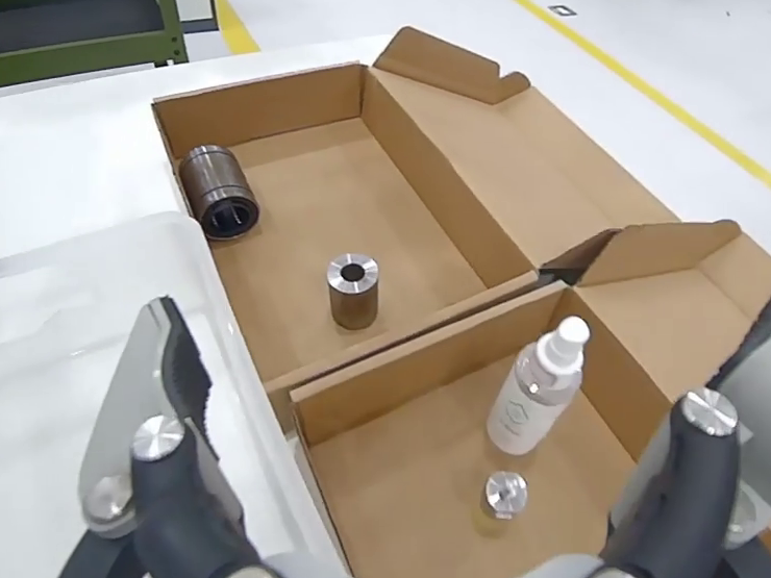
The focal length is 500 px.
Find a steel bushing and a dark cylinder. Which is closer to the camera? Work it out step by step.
Steel bushing: at (352, 287), depth ≈ 37.0 cm
Dark cylinder: at (220, 189), depth ≈ 41.2 cm
Comparison: 37.0 < 41.2
Closer to the camera: steel bushing
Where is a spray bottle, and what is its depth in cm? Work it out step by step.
Pixel: (528, 391)
Edge pixels: (512, 366), (569, 403)
Size in the image = √((569 - 512)² + (403 - 366)²) = 68 px
Actual size ≈ 4.0 cm
Depth = focal length × actual size / size in the image = 500 × 4.0 / 68 = 29.4 cm
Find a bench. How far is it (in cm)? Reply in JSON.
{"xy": [14, 150], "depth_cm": 48.5}
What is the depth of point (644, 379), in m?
0.336
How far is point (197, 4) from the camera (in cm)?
178.6
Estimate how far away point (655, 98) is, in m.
2.020
